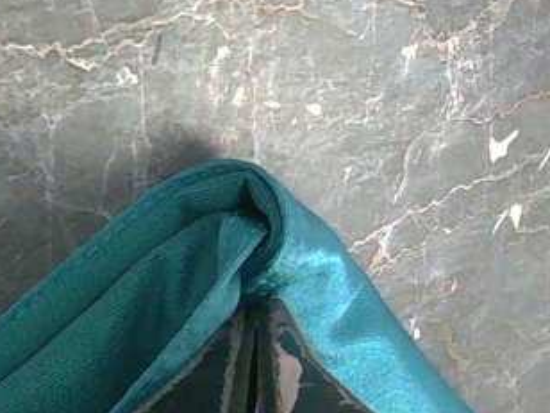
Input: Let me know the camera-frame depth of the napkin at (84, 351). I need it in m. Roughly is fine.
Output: Approximately 0.13 m
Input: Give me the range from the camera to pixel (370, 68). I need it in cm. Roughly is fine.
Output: Approximately 15 cm
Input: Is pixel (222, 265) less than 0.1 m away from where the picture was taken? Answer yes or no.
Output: No
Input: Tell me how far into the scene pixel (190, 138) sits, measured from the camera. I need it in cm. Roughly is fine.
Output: Approximately 13 cm
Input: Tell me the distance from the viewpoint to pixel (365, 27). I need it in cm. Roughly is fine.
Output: Approximately 15 cm
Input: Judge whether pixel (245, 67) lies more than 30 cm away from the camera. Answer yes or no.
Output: No
